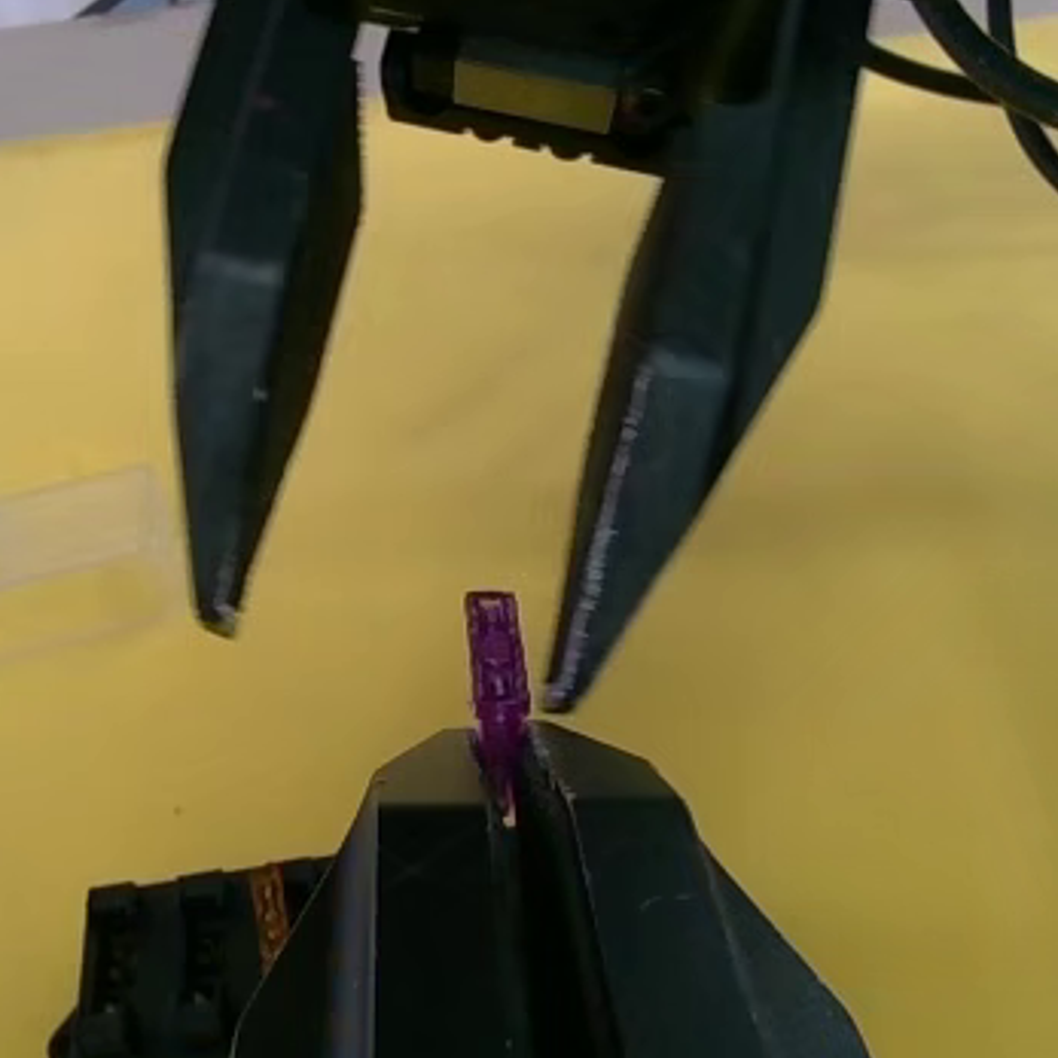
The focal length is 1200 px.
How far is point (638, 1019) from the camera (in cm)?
6.3
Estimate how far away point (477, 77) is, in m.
0.127
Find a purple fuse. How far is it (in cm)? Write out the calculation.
Location: (498, 684)
Opposite edges: (491, 593), (510, 800)
Size in pixels = √((510 − 491)² + (800 − 593)²) = 208 px
True size ≈ 1.6 cm
Depth = focal length × true size / size in pixels = 1200 × 1.6 / 208 = 9.2 cm
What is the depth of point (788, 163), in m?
0.105
